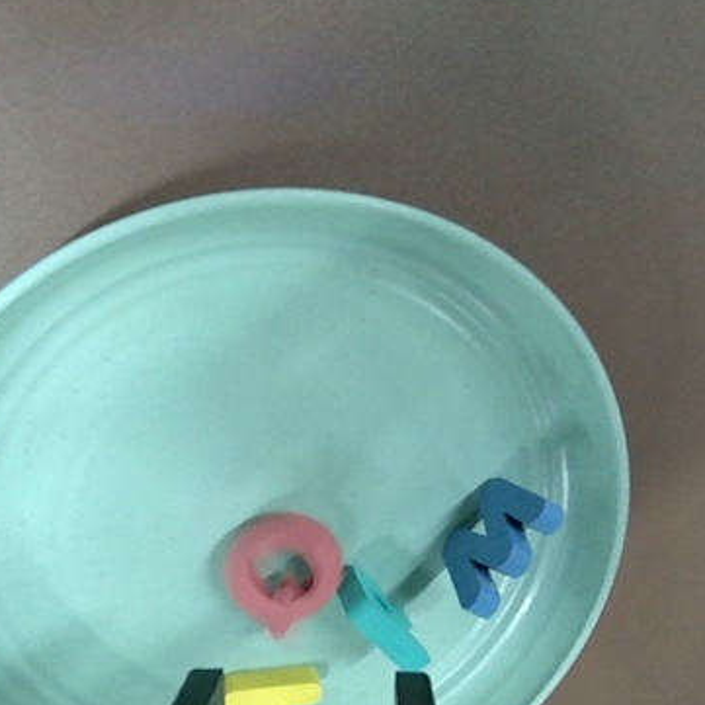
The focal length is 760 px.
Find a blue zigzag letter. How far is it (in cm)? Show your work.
Pixel: (512, 510)
Edge pixels: (455, 591), (531, 492)
Size in the image = sqrt((531 - 455)^2 + (591 - 492)^2) = 125 px
Real size: about 3.6 cm
Depth = focal length * real size / size in the image = 760 * 3.6 / 125 = 21.9 cm
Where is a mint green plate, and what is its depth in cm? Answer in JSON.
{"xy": [334, 356], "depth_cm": 20.6}
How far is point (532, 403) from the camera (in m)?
0.220
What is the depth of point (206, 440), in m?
0.206
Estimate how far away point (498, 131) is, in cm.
19.7
